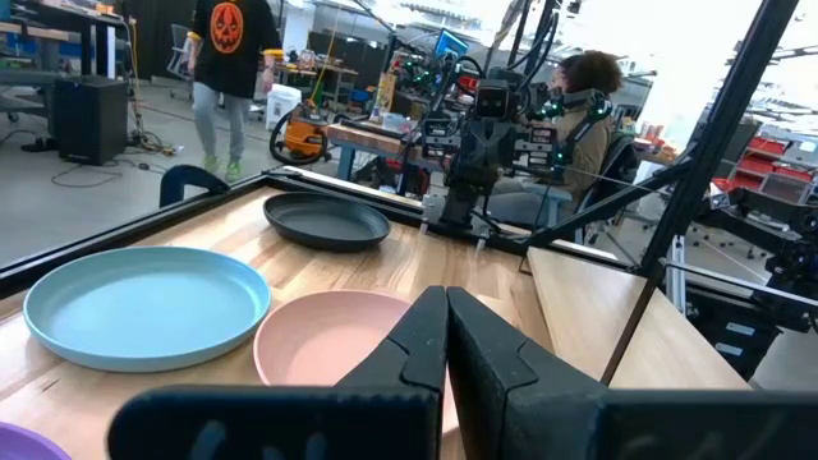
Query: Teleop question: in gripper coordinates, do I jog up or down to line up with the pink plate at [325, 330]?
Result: down
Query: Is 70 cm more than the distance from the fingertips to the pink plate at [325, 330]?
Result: yes
